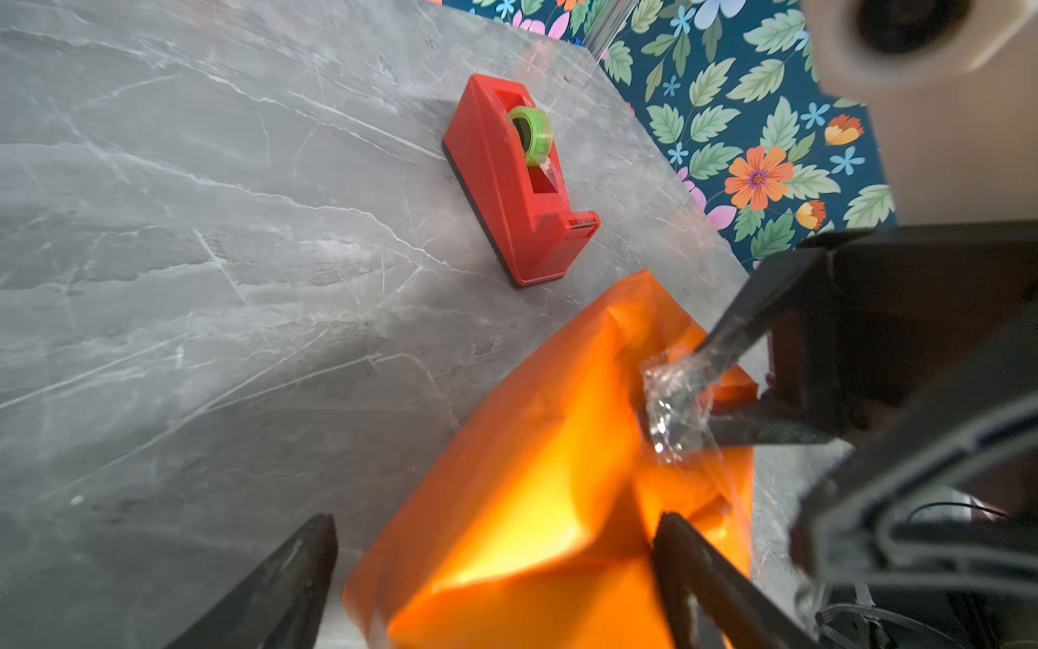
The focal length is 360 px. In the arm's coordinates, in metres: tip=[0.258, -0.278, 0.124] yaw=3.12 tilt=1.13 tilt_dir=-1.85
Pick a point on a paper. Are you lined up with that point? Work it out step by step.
Paper: pixel (532, 478)
Where the gripper would land, going straight down: (502, 530)
Gap right in the image ≈ -0.001 m
Gap up in the image ≈ 0.008 m
Image right, in the arm's axes = (cos(yaw), sin(yaw)) = (cos(3.12), sin(3.12)) = (-1.000, 0.022)
Image up, in the arm's axes = (-sin(yaw), cos(yaw)) = (-0.022, -1.000)
Move = gap right × image right + gap up × image up = -0.001 × (-1.000, 0.022) + 0.008 × (-0.022, -1.000) = (0.001, -0.008) m
Target = tip + move = (0.258, -0.278) + (0.001, -0.008) = (0.259, -0.286) m
Distance to move = √(0.001² + (-0.008)²) = 0.008 m
Lined up (within 0.02 m)? 0.008 < 0.02, so yes
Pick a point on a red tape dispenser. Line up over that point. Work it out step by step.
Red tape dispenser: pixel (521, 181)
Where the gripper would land, going straight down: (502, 530)
Gap right in the image ≈ 0.043 m
Gap up in the image ≈ 0.226 m
Image right, in the arm's axes = (cos(yaw), sin(yaw)) = (cos(3.12), sin(3.12)) = (-1.000, 0.022)
Image up, in the arm's axes = (-sin(yaw), cos(yaw)) = (-0.022, -1.000)
Move = gap right × image right + gap up × image up = 0.043 × (-1.000, 0.022) + 0.226 × (-0.022, -1.000) = (-0.048, -0.225) m
Target = tip + move = (0.258, -0.278) + (-0.048, -0.225) = (0.210, -0.503) m
Distance to move = √((-0.048)² + (-0.225)²) = 0.230 m
Lined up before the move (within 0.02 m)? 0.230 ≥ 0.02, so no
